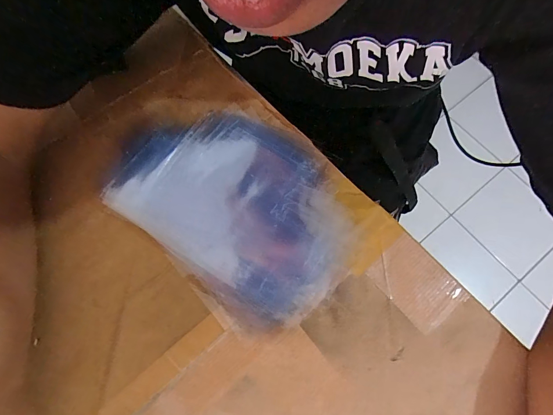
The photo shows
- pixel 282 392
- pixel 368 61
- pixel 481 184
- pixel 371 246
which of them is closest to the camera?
pixel 282 392

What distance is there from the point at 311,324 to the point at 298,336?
12 mm

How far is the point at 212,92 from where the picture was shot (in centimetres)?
31.6

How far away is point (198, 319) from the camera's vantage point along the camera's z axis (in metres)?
0.239

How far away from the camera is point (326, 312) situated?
0.235 meters

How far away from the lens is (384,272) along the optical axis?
24.4 cm

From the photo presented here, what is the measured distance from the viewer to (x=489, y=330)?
0.228 m

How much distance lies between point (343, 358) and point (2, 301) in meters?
0.223

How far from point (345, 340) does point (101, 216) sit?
0.711 feet

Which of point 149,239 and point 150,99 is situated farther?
point 150,99

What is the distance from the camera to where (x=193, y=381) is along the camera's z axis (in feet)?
0.737

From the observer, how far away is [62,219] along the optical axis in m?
0.272

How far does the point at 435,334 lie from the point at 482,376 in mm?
39

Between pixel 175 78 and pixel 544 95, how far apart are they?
32.8 cm

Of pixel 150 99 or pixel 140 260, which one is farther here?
pixel 150 99

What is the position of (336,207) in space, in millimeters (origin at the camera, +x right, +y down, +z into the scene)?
(49, 0, 264)

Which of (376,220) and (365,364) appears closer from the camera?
(365,364)

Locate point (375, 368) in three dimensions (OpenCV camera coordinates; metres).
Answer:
(0.069, 0.111, 0.223)

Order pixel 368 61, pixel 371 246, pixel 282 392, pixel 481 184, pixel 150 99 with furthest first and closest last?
pixel 481 184, pixel 150 99, pixel 368 61, pixel 371 246, pixel 282 392

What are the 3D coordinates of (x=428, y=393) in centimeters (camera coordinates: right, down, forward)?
(10.3, 12.5, 21.7)

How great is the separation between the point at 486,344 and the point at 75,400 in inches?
11.28

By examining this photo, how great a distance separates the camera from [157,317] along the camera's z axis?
0.241 m

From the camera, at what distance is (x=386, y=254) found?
249 millimetres
